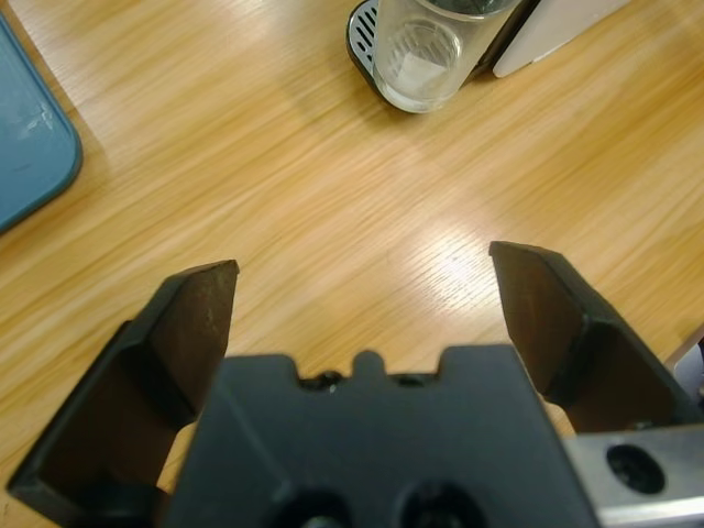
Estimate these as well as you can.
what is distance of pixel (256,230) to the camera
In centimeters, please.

23.8 cm

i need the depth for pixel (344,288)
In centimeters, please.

24.3 cm

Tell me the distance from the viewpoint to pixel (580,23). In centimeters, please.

24.8 cm

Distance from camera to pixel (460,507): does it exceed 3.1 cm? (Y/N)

Y

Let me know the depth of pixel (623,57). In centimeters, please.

28.0 cm

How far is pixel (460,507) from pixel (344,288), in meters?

0.205 m

